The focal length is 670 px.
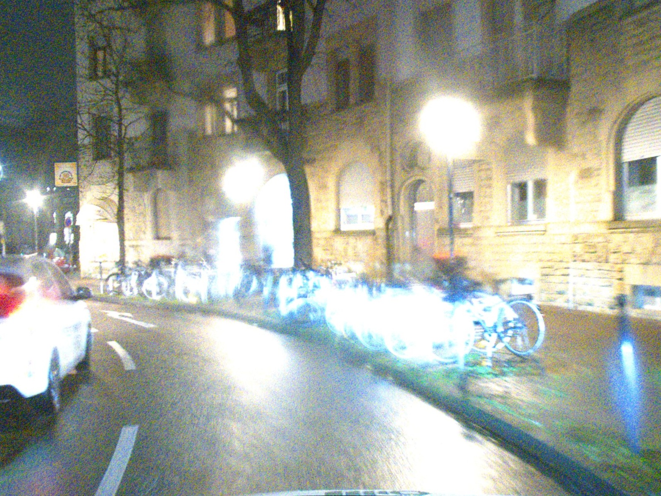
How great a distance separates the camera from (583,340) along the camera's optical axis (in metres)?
9.46

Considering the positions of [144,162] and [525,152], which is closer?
[525,152]

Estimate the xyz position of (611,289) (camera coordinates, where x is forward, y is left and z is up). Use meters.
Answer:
(12.06, -5.11, -0.73)

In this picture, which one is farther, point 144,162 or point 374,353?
point 144,162

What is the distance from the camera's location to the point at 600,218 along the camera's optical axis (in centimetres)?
1247

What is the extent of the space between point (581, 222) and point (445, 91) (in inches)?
221

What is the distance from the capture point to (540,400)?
6.18 metres

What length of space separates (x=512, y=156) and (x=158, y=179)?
17438 millimetres

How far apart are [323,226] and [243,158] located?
5.16 metres

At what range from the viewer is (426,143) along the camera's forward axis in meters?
17.6

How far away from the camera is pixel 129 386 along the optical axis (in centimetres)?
756

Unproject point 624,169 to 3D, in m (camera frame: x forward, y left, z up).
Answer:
(12.10, -5.37, 1.37)

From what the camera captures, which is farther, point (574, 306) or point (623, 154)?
point (574, 306)

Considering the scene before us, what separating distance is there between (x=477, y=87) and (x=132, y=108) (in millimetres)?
18867

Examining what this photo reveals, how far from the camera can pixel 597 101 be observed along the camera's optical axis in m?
12.4

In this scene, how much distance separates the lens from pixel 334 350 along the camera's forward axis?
36.6 ft

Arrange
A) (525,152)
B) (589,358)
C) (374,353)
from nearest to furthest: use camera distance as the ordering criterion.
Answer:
(589,358)
(374,353)
(525,152)

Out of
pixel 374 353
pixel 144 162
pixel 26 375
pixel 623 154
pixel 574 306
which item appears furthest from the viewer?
pixel 144 162

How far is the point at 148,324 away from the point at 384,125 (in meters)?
8.77

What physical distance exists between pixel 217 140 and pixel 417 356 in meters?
18.5

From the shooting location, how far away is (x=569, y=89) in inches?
524

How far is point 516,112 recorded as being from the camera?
48.2 ft

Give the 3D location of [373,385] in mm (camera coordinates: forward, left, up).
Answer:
(7619, -489, -1495)
